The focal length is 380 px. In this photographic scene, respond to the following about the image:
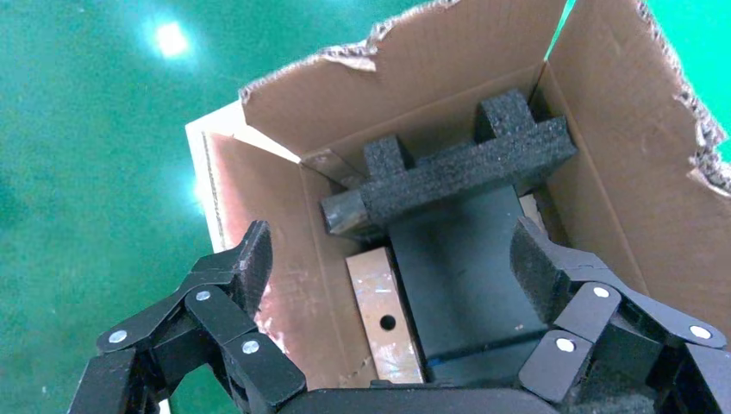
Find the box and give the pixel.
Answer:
(384, 316)

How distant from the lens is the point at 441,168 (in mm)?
271

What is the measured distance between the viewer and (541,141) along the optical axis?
0.259m
